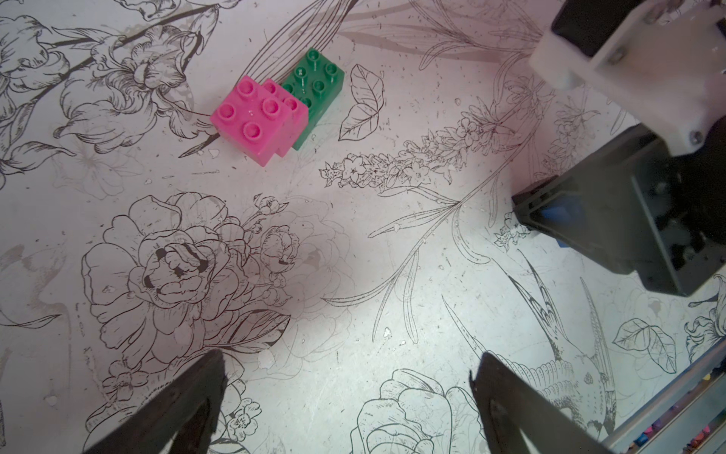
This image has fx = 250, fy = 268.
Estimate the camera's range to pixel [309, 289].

18.7 centimeters.

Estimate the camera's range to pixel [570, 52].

13.9 centimeters.

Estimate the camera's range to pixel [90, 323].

16.4 centimeters.

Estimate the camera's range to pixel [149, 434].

6.2 centimeters.

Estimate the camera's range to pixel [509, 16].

24.8 centimeters.

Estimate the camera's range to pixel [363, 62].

21.8 centimeters.

